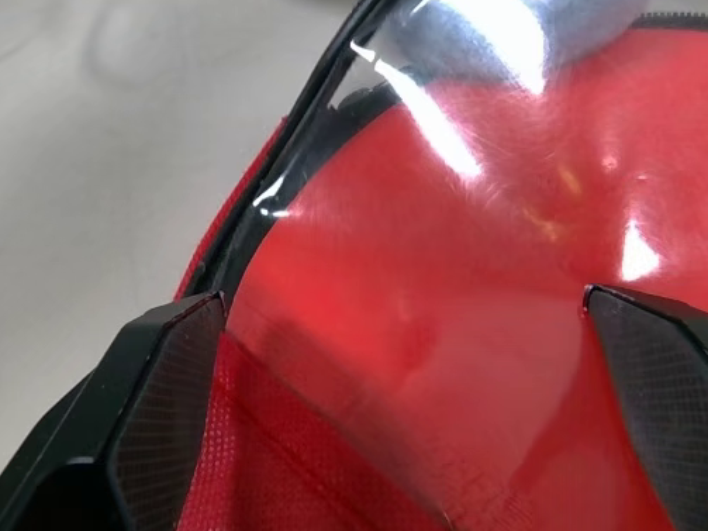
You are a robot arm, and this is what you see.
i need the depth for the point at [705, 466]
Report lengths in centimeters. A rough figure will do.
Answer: Roughly 7 centimeters from the viewpoint.
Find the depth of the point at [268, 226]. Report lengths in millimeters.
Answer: Roughly 127 millimeters from the viewpoint.
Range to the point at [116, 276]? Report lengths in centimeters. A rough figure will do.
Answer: Around 15 centimeters.
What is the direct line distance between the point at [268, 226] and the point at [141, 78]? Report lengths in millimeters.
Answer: About 108 millimeters apart.
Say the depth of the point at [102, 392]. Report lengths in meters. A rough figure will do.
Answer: 0.07 meters.
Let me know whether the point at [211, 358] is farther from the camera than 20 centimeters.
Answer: no
